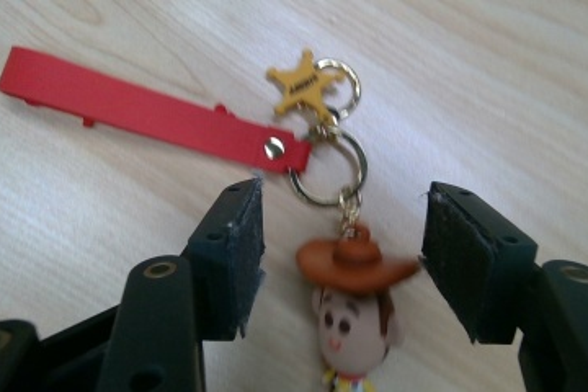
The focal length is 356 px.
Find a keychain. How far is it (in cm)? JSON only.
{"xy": [340, 270], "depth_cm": 12.0}
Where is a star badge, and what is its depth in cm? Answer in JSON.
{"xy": [302, 82], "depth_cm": 14.0}
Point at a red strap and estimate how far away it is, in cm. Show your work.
Location: (149, 115)
Opposite edges: (2, 70), (304, 163)
Apparent span = sqrt((304 - 2)^2 + (163 - 70)^2) = 316 px
Physical span: about 10.6 cm
Distance = focal length * physical span / apparent span = 356 * 10.6 / 316 = 11.9 cm
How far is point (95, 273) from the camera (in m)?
0.125
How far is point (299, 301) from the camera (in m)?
0.134
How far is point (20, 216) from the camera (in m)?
0.124
